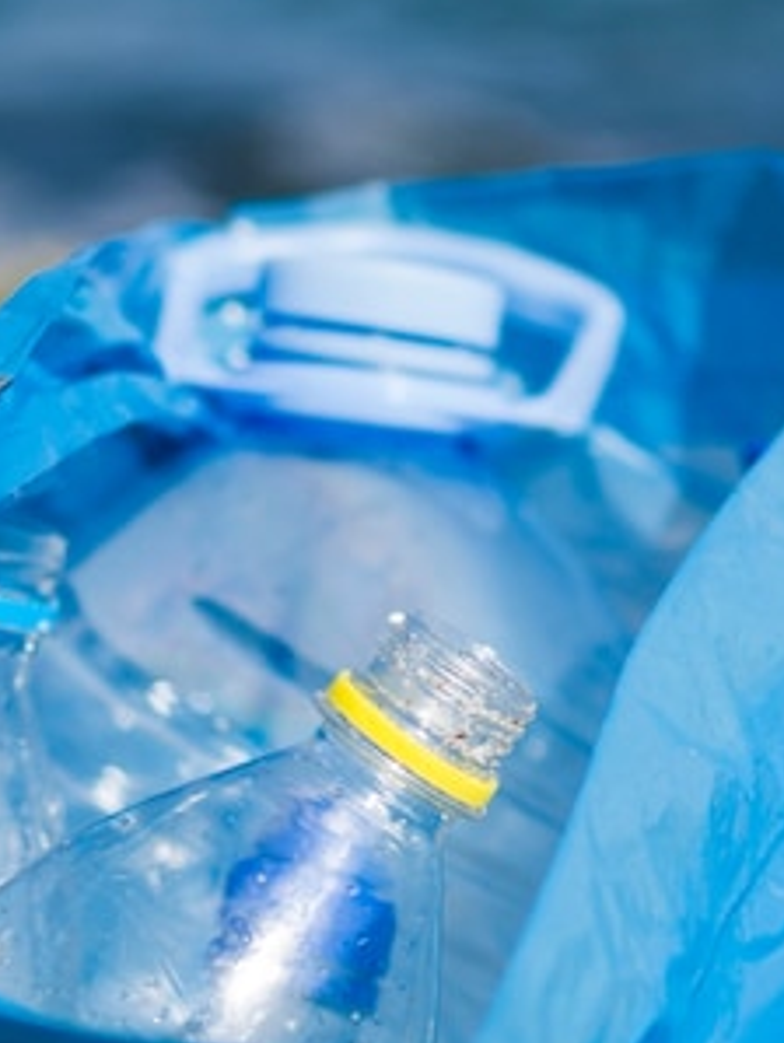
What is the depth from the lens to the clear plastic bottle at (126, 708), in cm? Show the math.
Opposite edges: (65, 586), (152, 795)
Real size across the line of sight ≈ 4.4 cm
Size in pixels = sqrt((152 - 65)^2 + (795 - 586)^2) = 226 px
Focal length ≈ 3660 px
Depth = focal length * real size / size in pixels = 3660 * 4.4 / 226 = 71.3 cm
